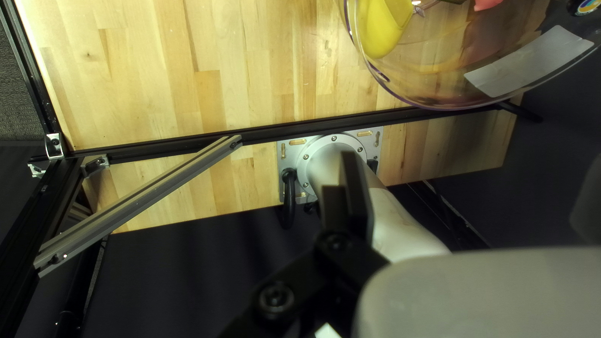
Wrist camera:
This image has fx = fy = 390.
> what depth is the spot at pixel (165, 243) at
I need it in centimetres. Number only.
90.7
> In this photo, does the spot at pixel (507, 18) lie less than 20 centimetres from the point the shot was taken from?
No.
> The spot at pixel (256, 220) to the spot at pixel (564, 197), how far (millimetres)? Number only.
849
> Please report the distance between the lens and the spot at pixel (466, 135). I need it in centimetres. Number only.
72.2
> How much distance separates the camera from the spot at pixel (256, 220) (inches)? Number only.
37.7
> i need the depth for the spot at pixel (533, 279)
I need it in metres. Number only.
0.071
